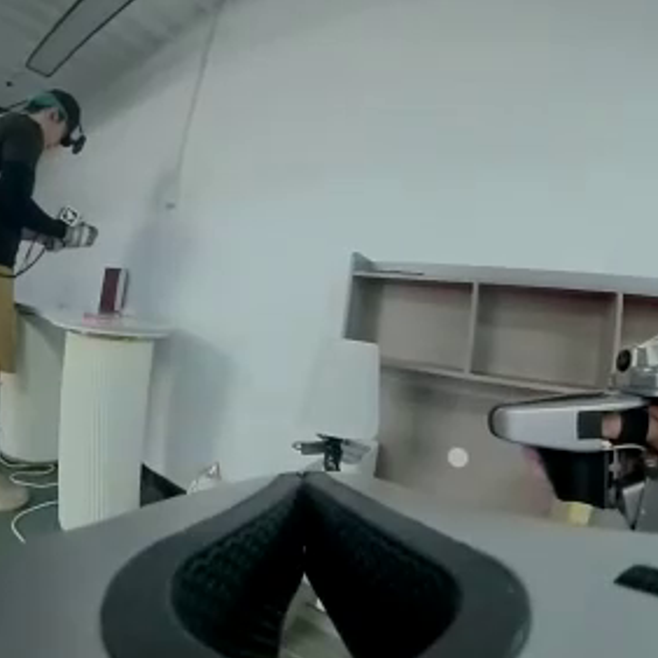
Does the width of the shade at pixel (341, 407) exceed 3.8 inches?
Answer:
Yes.
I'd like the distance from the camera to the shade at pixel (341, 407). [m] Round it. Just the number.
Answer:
0.63
